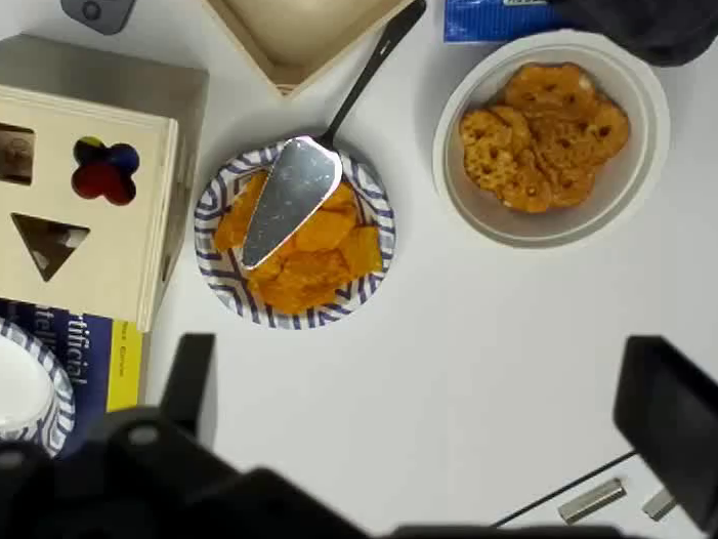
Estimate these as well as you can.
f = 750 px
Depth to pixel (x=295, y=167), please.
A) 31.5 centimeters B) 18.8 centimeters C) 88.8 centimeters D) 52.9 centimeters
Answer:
D
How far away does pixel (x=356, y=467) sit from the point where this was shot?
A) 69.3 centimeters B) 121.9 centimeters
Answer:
A
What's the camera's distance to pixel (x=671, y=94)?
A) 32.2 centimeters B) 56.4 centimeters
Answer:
B
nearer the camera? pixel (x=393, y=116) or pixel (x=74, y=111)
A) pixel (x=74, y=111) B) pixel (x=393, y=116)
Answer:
A
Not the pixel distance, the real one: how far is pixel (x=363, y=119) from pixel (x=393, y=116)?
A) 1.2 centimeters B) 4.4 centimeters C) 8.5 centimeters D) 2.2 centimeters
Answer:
D
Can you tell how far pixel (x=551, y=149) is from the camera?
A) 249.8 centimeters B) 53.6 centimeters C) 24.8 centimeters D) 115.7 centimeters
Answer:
B
